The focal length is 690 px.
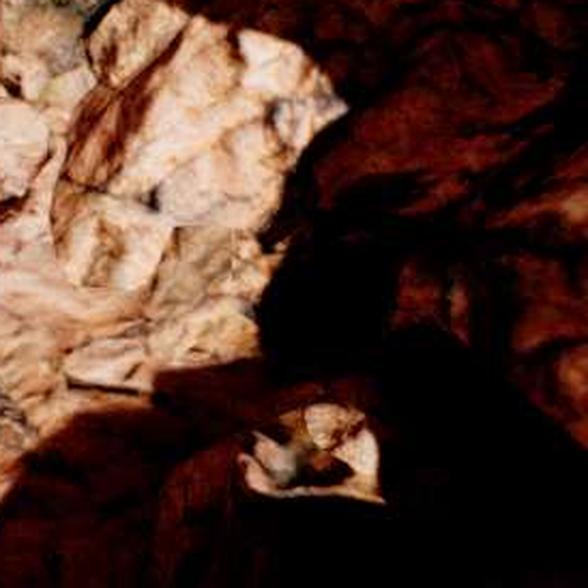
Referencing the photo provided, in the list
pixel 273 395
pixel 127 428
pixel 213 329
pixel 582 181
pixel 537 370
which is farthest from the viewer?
pixel 213 329

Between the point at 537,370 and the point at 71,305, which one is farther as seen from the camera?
the point at 71,305

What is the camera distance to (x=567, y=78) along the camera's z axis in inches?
223

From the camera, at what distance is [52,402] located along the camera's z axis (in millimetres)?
5294

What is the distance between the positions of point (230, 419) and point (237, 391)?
1.04ft

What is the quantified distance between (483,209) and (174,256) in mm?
2684

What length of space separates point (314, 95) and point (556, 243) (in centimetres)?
301

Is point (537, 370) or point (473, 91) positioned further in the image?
point (473, 91)

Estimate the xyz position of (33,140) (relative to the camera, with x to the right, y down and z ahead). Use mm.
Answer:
(-2943, -1720, 7353)

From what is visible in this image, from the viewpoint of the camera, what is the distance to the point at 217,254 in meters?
6.28

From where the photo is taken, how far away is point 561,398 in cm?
399

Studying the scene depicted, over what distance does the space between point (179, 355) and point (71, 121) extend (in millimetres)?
3345

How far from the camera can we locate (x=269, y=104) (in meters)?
6.45

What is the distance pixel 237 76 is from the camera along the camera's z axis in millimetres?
6513

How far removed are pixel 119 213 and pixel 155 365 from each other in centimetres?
154

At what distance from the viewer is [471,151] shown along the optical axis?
5599 millimetres

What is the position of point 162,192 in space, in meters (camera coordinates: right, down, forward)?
(-1.26, -0.96, 6.31)

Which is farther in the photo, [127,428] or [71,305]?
[71,305]

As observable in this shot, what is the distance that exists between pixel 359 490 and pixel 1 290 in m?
3.60

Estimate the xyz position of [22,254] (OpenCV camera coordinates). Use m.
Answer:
(-2.63, -0.38, 6.31)

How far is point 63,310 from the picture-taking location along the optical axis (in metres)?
6.04

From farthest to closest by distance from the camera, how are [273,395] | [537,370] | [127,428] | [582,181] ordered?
1. [273,395]
2. [127,428]
3. [582,181]
4. [537,370]

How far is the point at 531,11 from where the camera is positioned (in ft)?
20.2
